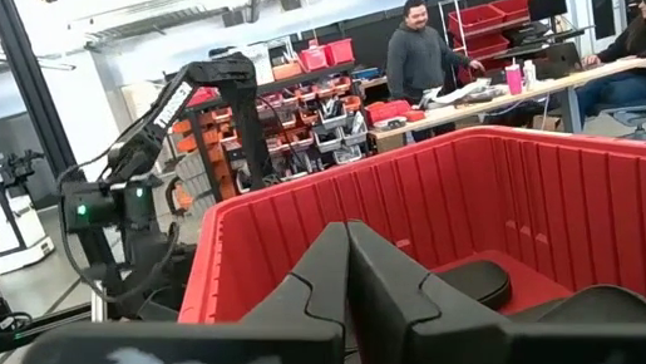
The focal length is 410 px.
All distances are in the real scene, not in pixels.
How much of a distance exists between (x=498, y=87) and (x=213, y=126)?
70.14 inches

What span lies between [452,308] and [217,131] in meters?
2.548

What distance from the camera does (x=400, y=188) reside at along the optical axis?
607 mm

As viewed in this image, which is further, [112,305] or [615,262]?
[112,305]

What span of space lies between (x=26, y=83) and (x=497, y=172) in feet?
2.569

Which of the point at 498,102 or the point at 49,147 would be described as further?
the point at 498,102

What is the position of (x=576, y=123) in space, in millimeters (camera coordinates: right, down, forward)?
(1754, -406, 2861)

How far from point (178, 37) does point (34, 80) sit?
4.311 m

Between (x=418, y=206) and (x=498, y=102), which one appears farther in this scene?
(x=498, y=102)

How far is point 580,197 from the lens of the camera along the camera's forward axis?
1.491 ft

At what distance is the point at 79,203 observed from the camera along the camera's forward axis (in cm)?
56.2

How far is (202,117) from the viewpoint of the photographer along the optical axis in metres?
2.515

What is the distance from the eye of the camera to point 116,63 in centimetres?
448.8

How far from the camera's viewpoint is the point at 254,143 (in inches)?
30.59

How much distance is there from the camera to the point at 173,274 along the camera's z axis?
70.6 centimetres

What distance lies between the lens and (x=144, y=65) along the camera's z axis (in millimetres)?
4536

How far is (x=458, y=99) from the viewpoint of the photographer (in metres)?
2.602

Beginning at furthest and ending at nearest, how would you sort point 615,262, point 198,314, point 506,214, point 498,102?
point 498,102 > point 506,214 > point 615,262 > point 198,314

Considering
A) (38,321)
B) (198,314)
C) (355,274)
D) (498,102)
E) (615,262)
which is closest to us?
(355,274)

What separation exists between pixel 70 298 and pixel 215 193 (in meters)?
1.496

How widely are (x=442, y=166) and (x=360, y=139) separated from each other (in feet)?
5.654

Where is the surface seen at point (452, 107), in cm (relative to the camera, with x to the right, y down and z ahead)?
(80.8, -47.0, 256.7)

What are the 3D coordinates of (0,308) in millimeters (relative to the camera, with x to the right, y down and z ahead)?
(-624, 244, 755)
